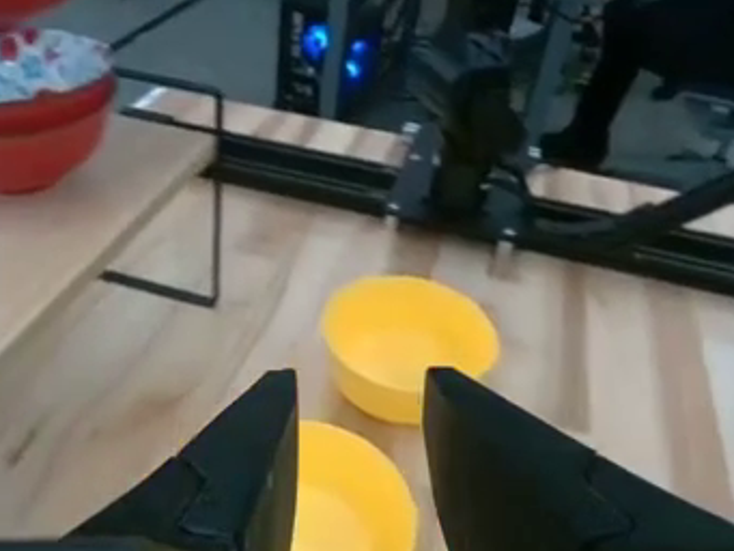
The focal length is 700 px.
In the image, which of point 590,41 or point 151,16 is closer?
point 590,41

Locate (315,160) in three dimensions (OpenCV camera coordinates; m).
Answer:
(-0.055, -0.120, 0.727)

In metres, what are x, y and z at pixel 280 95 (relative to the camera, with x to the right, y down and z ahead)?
(-0.327, -0.673, 2.598)

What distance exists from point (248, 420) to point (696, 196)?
603 millimetres

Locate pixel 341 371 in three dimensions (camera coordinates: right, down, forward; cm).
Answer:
(-1.8, 6.4, 46.4)

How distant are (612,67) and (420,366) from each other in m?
2.129

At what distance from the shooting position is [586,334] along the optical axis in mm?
575

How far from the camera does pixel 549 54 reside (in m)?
1.943

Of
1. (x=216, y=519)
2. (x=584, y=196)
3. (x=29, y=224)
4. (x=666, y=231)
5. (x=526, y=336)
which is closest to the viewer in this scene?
(x=216, y=519)

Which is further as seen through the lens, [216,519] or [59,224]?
[59,224]

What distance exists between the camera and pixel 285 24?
251.5cm

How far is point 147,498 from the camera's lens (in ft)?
0.209

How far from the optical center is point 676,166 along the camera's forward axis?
8.412 ft

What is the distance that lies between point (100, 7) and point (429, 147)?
10.941ft

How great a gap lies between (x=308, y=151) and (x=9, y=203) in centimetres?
40.9

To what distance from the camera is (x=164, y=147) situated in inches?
17.39

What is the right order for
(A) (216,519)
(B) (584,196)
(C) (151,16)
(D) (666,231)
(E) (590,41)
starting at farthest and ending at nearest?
1. (C) (151,16)
2. (E) (590,41)
3. (B) (584,196)
4. (D) (666,231)
5. (A) (216,519)

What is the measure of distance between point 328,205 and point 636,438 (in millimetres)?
349

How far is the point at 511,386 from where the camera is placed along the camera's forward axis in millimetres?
517

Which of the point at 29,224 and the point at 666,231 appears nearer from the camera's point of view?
the point at 29,224

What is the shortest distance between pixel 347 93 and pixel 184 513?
7.393 ft

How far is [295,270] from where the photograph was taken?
0.599 meters

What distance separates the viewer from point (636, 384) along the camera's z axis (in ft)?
1.754
